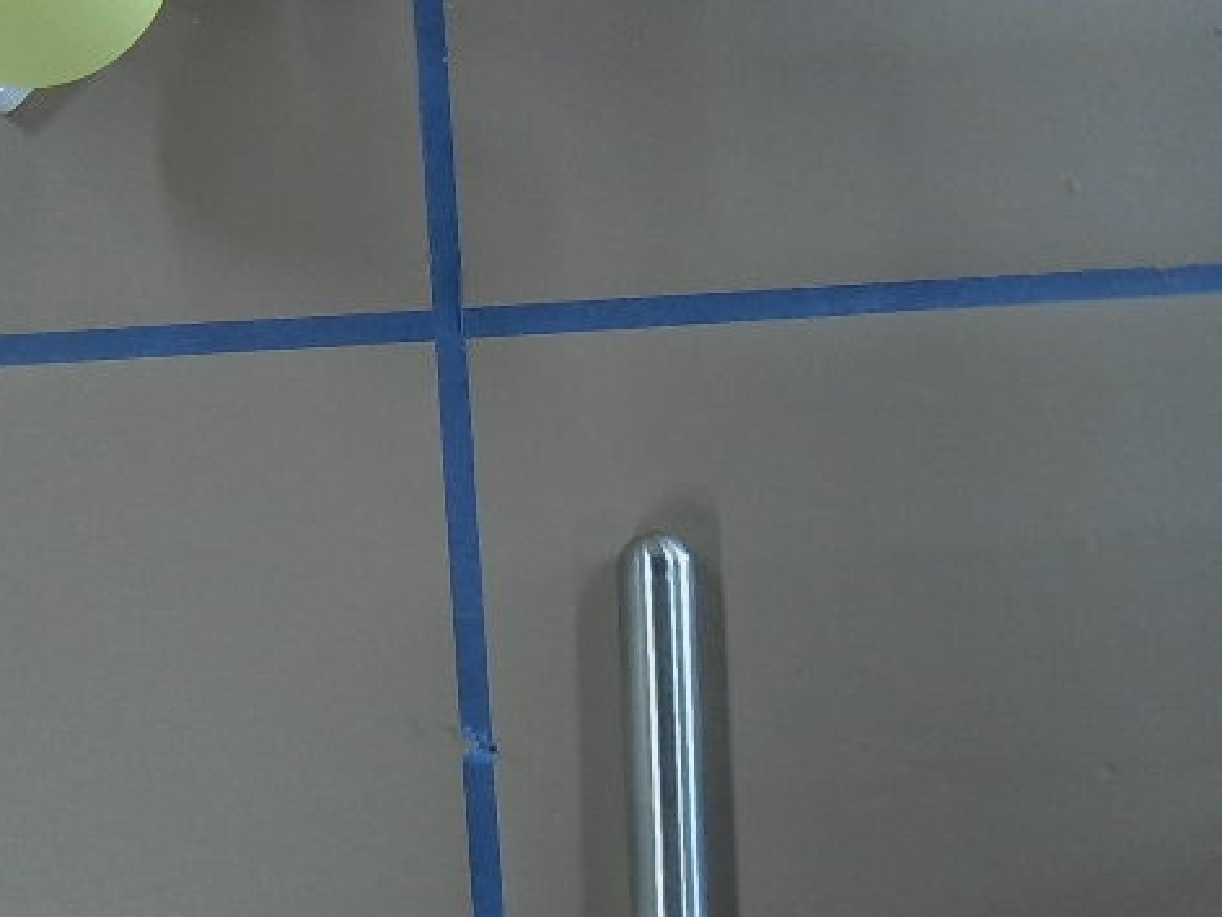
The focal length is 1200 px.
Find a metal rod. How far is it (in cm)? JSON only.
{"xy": [658, 571], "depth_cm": 37.3}
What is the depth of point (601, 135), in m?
0.386
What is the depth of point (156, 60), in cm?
38.0
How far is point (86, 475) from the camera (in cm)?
38.1
